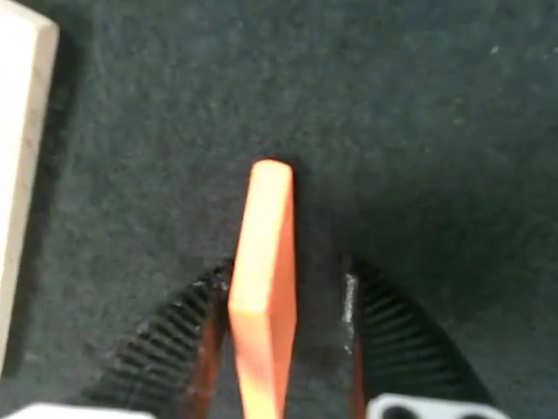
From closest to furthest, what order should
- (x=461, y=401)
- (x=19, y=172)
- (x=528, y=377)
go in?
1. (x=461, y=401)
2. (x=19, y=172)
3. (x=528, y=377)

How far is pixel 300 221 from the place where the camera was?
4.32 inches

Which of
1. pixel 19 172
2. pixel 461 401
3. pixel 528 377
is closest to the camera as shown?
pixel 461 401

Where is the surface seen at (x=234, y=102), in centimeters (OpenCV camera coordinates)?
(-1.0, -2.3, 9.6)

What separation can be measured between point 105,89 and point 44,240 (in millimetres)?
45

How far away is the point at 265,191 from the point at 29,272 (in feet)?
0.23

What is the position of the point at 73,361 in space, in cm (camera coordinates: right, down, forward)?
(-6.3, 4.7, 13.6)

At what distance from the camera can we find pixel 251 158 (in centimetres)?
10.2

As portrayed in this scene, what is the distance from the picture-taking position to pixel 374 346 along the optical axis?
3.69 inches

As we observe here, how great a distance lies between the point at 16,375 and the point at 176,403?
89 millimetres

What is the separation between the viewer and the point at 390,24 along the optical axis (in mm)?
88

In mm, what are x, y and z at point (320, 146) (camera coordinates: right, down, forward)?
(9, -14, 100)

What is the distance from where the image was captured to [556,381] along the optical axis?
0.436 ft

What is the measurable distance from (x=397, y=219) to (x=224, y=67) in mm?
53

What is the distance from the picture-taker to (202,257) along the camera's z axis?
0.12 meters

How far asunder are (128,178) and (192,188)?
0.01m

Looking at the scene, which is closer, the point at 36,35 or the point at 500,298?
the point at 36,35

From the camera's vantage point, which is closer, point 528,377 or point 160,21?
point 160,21

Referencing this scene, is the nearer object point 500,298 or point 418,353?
point 418,353

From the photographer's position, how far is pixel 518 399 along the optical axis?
0.14 metres

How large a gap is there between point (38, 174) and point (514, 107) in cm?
10.8

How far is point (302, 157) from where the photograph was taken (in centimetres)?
10.2

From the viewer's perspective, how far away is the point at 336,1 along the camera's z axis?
0.284 feet
